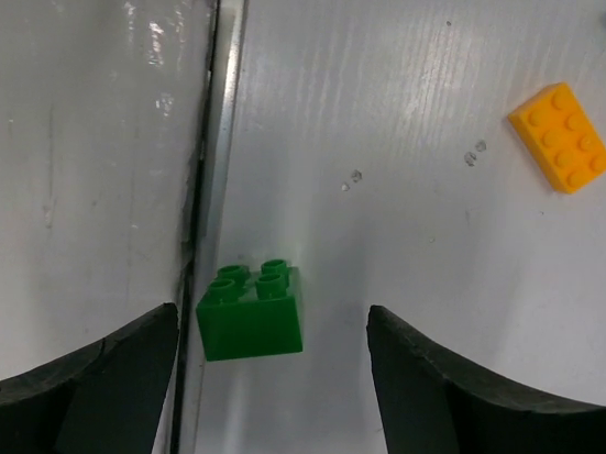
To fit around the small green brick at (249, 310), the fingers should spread 3.2 centimetres.
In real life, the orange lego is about 3.3 centimetres long.
